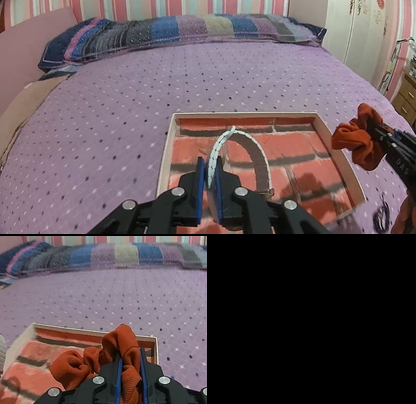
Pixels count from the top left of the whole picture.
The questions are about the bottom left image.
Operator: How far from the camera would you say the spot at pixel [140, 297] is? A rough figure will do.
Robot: Roughly 52 cm.
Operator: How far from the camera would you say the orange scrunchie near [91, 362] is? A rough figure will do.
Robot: Roughly 12 cm.
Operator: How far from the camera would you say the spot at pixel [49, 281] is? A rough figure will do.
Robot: Roughly 84 cm.
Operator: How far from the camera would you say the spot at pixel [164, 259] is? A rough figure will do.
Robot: Roughly 86 cm.
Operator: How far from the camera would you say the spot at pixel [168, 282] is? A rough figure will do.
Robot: Roughly 64 cm.
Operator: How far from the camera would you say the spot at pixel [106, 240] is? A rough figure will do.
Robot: Roughly 142 cm.
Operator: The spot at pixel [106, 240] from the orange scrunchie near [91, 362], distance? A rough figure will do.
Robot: Roughly 159 cm.
